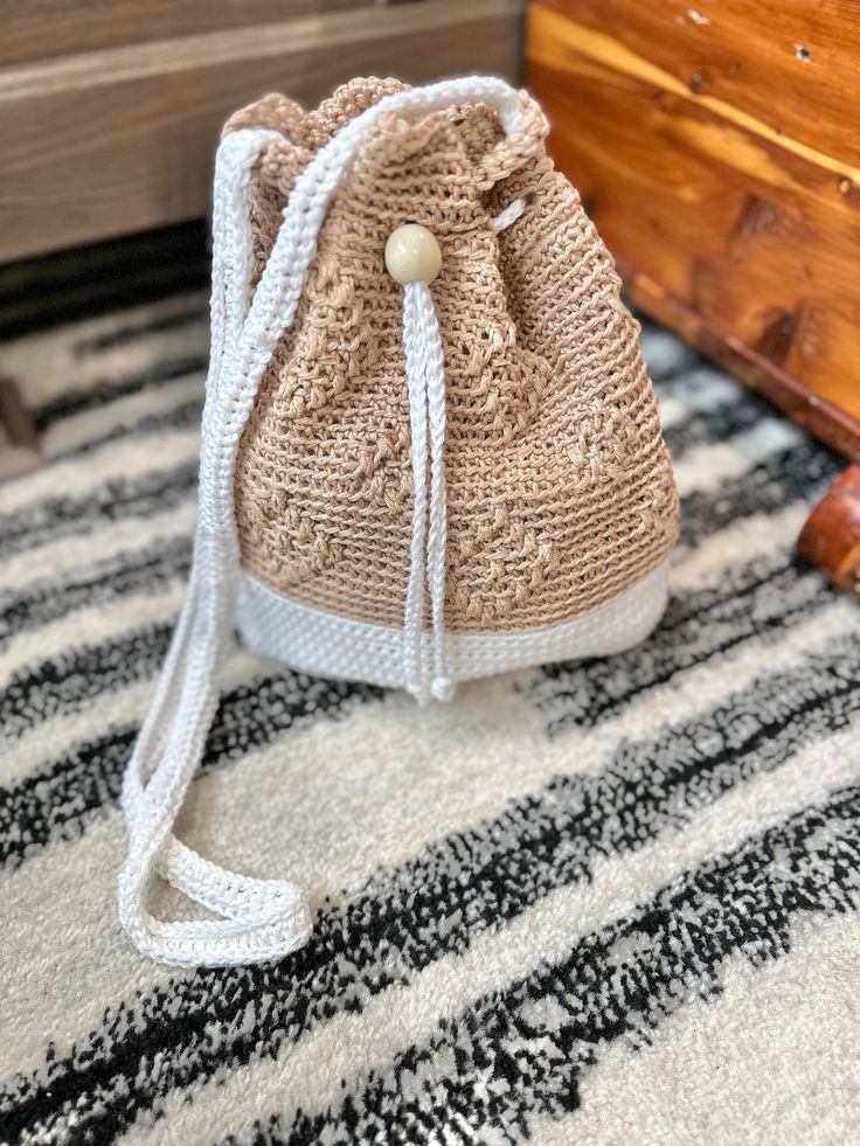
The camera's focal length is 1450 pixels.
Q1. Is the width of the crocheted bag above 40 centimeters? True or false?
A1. False.

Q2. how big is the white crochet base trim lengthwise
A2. Roughly 18.5 centimeters.

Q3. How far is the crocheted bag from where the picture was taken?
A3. Roughly 59.5 centimeters.

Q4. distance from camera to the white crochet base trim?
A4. Roughly 64.9 centimeters.

